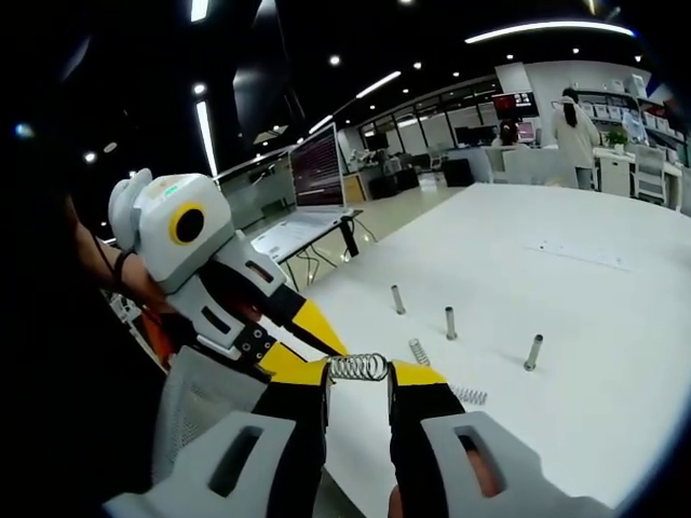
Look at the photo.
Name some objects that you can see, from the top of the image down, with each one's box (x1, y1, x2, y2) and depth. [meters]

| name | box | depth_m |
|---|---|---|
| computer monitor | [517, 122, 536, 142] | 2.012 |
| computer monitor | [289, 124, 346, 209] | 0.637 |
| computer monitor | [455, 126, 496, 147] | 4.057 |
| computer monitor | [366, 134, 389, 151] | 5.100 |
| white chair | [428, 145, 448, 171] | 4.728 |
| white chair | [483, 146, 517, 183] | 1.716 |
| metal cylindrical pin | [445, 306, 457, 340] | 0.306 |
| metal cylindrical pin | [524, 335, 543, 371] | 0.202 |

